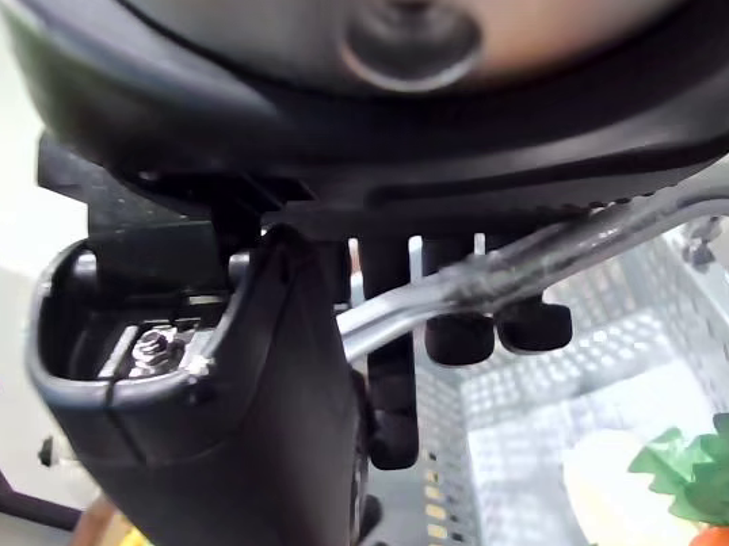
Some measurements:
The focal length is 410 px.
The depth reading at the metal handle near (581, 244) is 10 cm.
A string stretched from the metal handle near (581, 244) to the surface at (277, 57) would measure 9 cm.
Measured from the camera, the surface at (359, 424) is 11 cm away.
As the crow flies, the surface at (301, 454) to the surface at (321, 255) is 5 cm.
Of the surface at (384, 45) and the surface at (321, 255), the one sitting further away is the surface at (321, 255).
